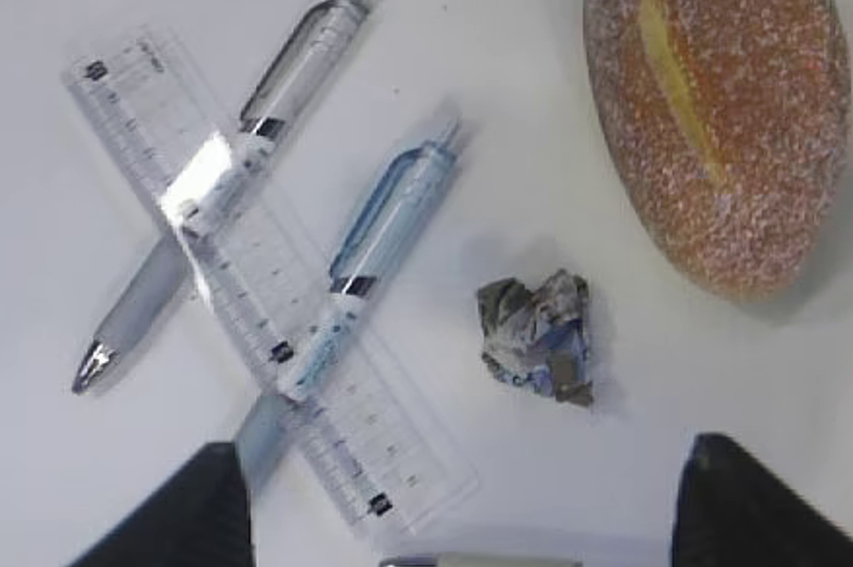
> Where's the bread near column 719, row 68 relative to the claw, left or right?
Right
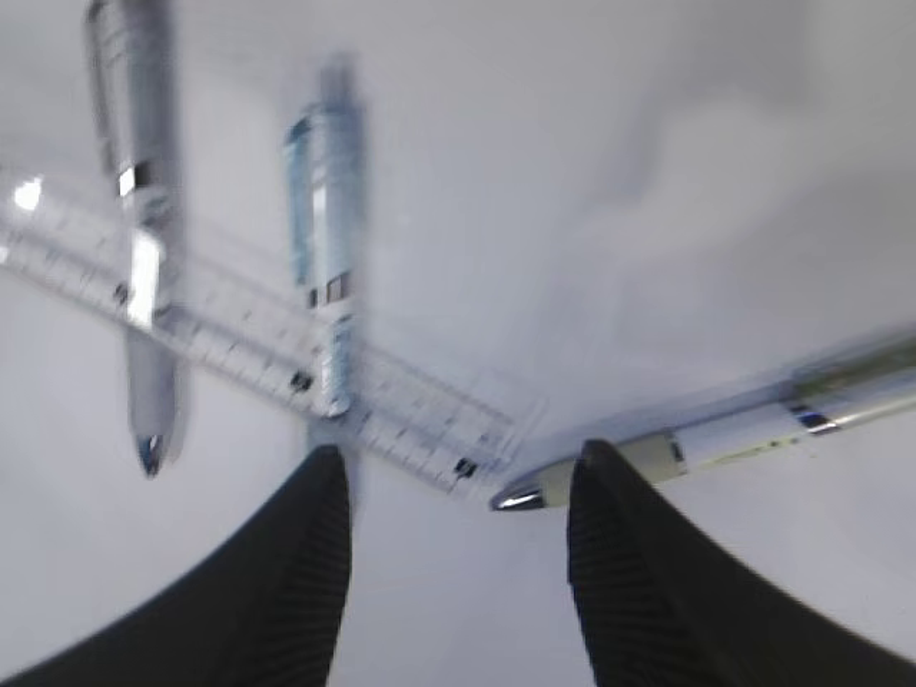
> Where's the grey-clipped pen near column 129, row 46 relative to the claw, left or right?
Left
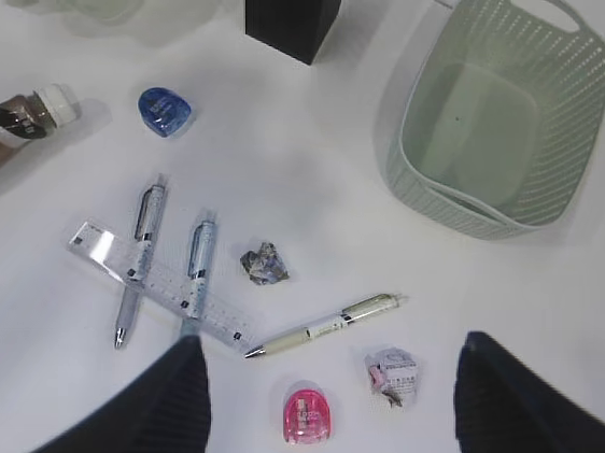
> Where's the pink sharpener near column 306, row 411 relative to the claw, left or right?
Left
